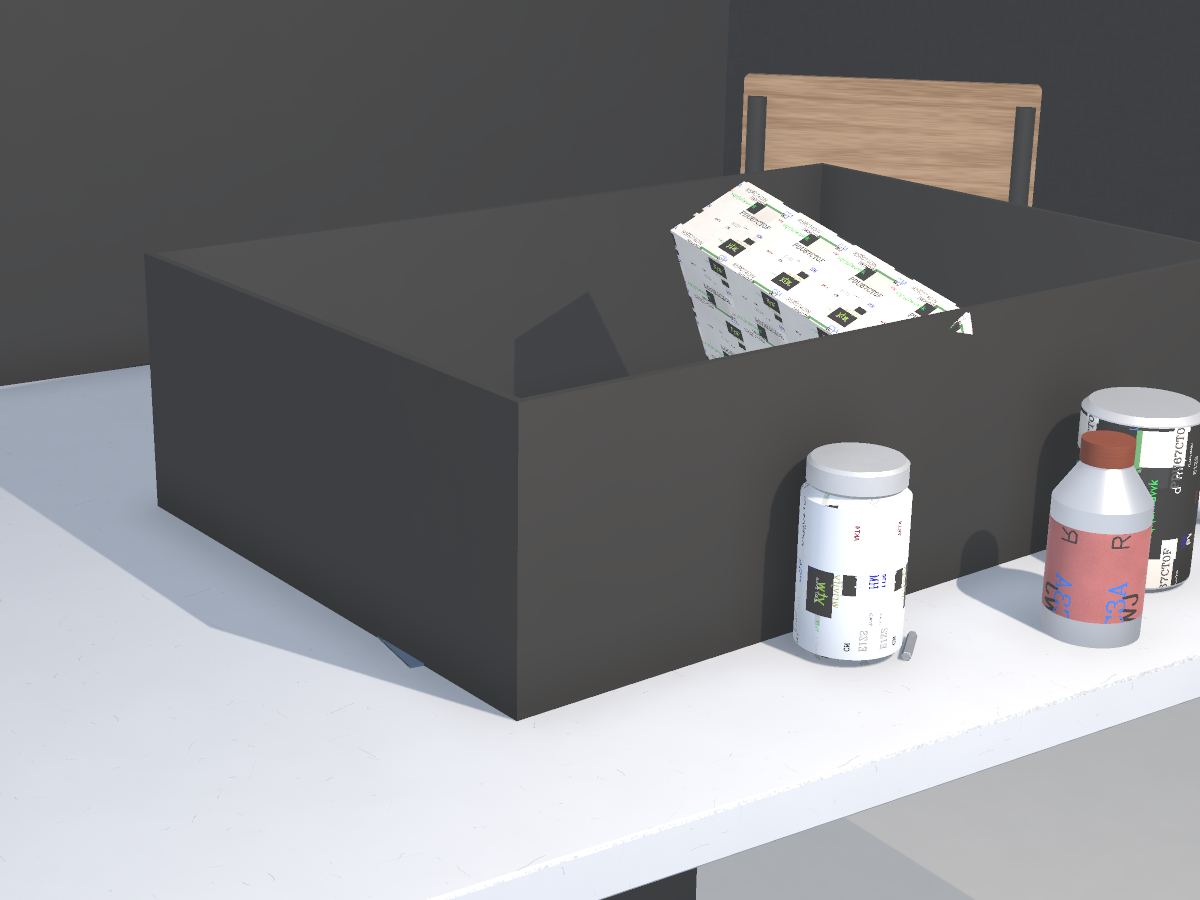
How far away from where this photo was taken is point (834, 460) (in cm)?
107.2

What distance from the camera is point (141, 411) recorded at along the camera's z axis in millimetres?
1512

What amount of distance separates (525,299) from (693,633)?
17.34 inches

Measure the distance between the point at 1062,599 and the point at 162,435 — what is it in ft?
1.889

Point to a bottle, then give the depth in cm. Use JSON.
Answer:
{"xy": [1098, 547], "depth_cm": 110.1}

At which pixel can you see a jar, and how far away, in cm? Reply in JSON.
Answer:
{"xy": [852, 553], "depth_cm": 106.4}

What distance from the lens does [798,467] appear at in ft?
3.614

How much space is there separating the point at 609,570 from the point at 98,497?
0.451 meters

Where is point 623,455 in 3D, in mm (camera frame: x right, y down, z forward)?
(12, 3, 1017)

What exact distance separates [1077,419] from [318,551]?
18.89 inches

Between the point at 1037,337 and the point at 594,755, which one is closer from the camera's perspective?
the point at 594,755

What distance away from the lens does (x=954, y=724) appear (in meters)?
1.023

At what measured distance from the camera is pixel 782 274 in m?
1.224

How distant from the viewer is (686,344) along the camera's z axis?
156.8cm

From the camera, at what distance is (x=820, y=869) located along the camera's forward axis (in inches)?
94.69

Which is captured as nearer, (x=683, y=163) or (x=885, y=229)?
(x=885, y=229)

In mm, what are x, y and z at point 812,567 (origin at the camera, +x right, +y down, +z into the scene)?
(115, 64, 1079)

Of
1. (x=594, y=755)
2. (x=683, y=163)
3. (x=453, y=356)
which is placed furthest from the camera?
(x=683, y=163)

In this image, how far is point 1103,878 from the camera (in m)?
2.397
